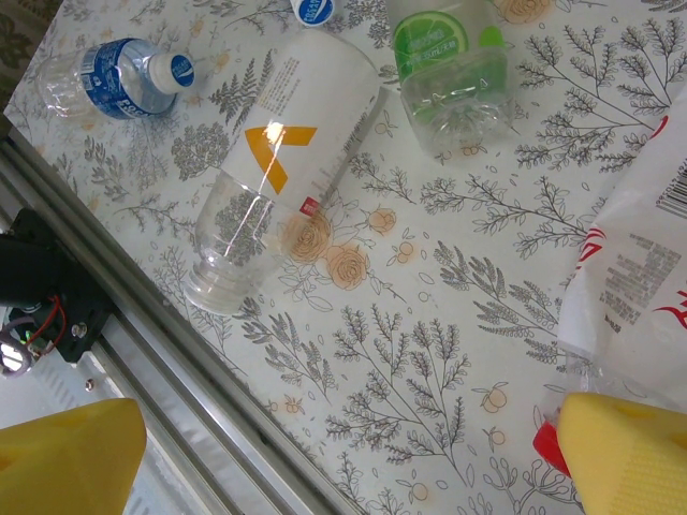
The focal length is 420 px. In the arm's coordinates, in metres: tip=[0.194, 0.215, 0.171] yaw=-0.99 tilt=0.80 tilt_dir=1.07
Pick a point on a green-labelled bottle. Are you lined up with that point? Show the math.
Green-labelled bottle: at (446, 48)
Going straight down, the gripper lands at: (474, 381)
Gap right in the image ≈ 0.012 m, ignoring height (the point only appears left of the landing spot because of the viewpoint)
Gap up in the image ≈ 0.167 m
Image right, in the arm's axes = (cos(yaw), sin(yaw)) = (cos(-0.99), sin(-0.99)) = (0.549, -0.836)
Image up, in the arm's axes = (-sin(yaw), cos(yaw)) = (0.836, 0.549)
Move = gap right * image right + gap up * image up = 0.012 * (0.549, -0.836) + 0.167 * (0.836, 0.549) = (0.146, 0.082) m
Target = tip + move = (0.194, 0.215) + (0.146, 0.082) = (0.340, 0.297) m
Distance to move = sqrt(0.146^2 + 0.082^2) = 0.167 m
Lined up (within 0.02 m)? 0.167 >= 0.02, so no
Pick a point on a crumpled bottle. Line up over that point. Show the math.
Crumpled bottle: at (459, 91)
Going straight down, the gripper lands at: (474, 381)
Gap right in the image ≈ 0.016 m, ignoring height (the point only appears left of the landing spot because of the viewpoint)
Gap up in the image ≈ 0.143 m
Image right, in the arm's axes = (cos(yaw), sin(yaw)) = (cos(-0.99), sin(-0.99)) = (0.549, -0.836)
Image up, in the arm's axes = (-sin(yaw), cos(yaw)) = (0.836, 0.549)
Move = gap right * image right + gap up * image up = 0.016 * (0.549, -0.836) + 0.143 * (0.836, 0.549) = (0.128, 0.065) m
Target = tip + move = (0.194, 0.215) + (0.128, 0.065) = (0.322, 0.280) m
Distance to move = sqrt(0.128^2 + 0.065^2) = 0.144 m
Lined up before the move (within 0.02 m)? 0.144 >= 0.02, so no
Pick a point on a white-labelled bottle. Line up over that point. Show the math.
White-labelled bottle: at (284, 141)
Going straight down, the gripper lands at: (474, 381)
Gap right in the image ≈ -0.083 m
Gap up in the image ≈ 0.136 m
Image right, in the arm's axes = (cos(yaw), sin(yaw)) = (cos(-0.99), sin(-0.99)) = (0.549, -0.836)
Image up, in the arm's axes = (-sin(yaw), cos(yaw)) = (0.836, 0.549)
Move = gap right * image right + gap up * image up = -0.083 * (0.549, -0.836) + 0.136 * (0.836, 0.549) = (0.068, 0.144) m
Target = tip + move = (0.194, 0.215) + (0.068, 0.144) = (0.262, 0.359) m
Distance to move = sqrt(0.068^2 + 0.144^2) = 0.159 m
Lined up before the move (within 0.02 m)? 0.159 >= 0.02, so no
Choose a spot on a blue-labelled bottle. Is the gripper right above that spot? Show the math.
Blue-labelled bottle: at (113, 81)
Going straight down, the gripper lands at: (474, 381)
Gap right in the image ≈ -0.254 m
Gap up in the image ≈ 0.237 m
Image right, in the arm's axes = (cos(yaw), sin(yaw)) = (cos(-0.99), sin(-0.99)) = (0.549, -0.836)
Image up, in the arm's axes = (-sin(yaw), cos(yaw)) = (0.836, 0.549)
Move = gap right * image right + gap up * image up = -0.254 * (0.549, -0.836) + 0.237 * (0.836, 0.549) = (0.059, 0.342) m
Target = tip + move = (0.194, 0.215) + (0.059, 0.342) = (0.253, 0.557) m
Distance to move = sqrt(0.059^2 + 0.342^2) = 0.347 m
Lined up (within 0.02 m)? 0.347 >= 0.02, so no
